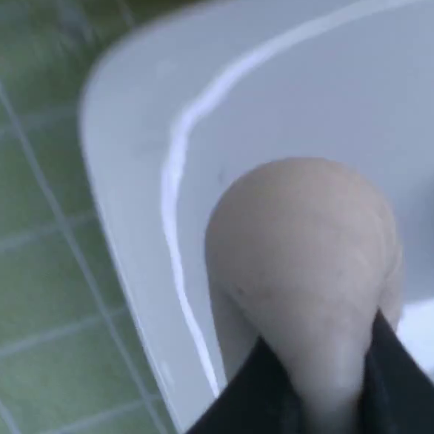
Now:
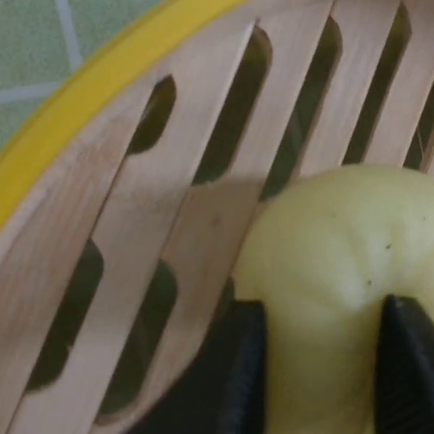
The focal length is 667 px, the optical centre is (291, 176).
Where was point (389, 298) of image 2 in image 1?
on the gripper
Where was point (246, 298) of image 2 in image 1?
on the gripper
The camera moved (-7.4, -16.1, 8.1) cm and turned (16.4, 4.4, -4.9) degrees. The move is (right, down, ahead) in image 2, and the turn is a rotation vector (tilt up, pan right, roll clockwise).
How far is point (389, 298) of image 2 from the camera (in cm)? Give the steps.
Match in image 1: it moves with the camera, so can't triangulate
Depth by eye ≈ 11.3 cm
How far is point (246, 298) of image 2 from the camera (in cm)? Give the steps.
Match in image 1: it moves with the camera, so can't triangulate
Depth by eye ≈ 11.5 cm
